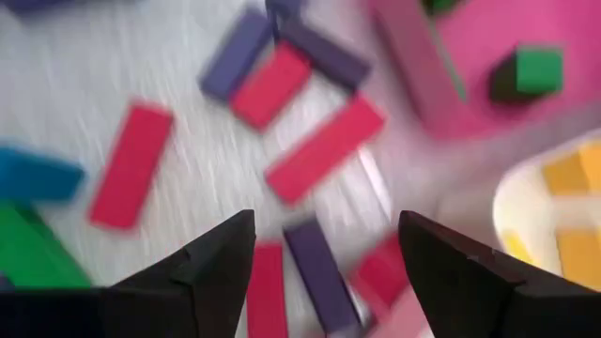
If the arm picks up the blue block at <40, 178> and sets it down on the purple block at <305, 238>, is its sideways motion in the image leftward? Format: JSON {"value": "no"}
If you scanned the image starting at its left edge, which would you reach last, the purple block at <305, 238> or the blue block at <40, 178>? Format: JSON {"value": "the purple block"}
